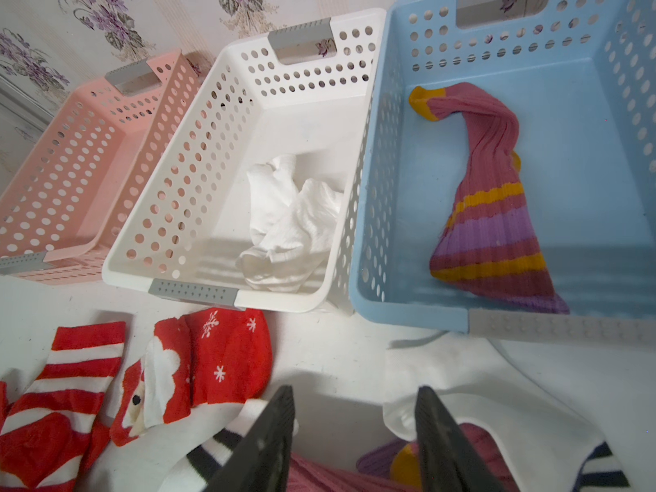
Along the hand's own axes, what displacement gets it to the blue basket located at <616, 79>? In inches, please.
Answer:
Right by 9.4 inches / up by 4.0 inches / forward by 8.8 inches.
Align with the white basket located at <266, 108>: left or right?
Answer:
Left.
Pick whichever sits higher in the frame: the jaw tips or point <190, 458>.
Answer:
The jaw tips.
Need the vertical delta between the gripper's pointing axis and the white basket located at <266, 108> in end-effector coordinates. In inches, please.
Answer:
Up by 2.9 inches.
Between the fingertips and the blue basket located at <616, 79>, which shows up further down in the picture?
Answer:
The fingertips.
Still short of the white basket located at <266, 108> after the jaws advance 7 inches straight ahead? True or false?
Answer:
True.
